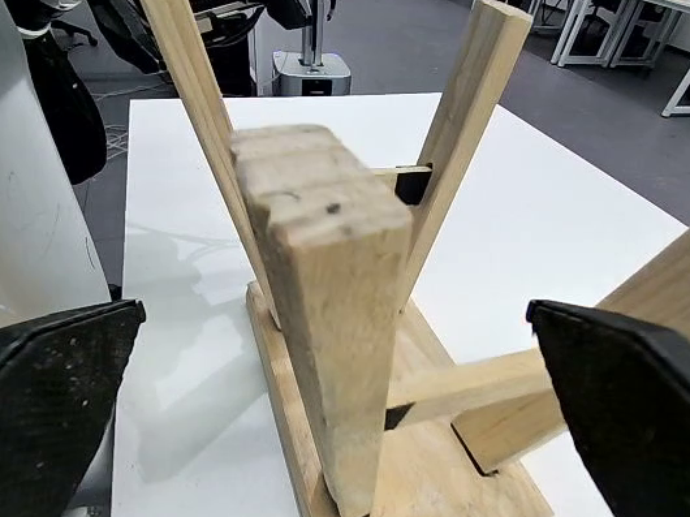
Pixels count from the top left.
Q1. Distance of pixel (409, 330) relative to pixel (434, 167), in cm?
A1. About 14.2 centimetres

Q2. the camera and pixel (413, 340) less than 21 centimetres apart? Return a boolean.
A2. False

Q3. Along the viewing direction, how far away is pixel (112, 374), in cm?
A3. About 8.5 centimetres

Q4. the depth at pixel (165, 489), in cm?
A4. About 23.2 centimetres

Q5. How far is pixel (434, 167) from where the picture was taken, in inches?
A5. About 8.6 inches

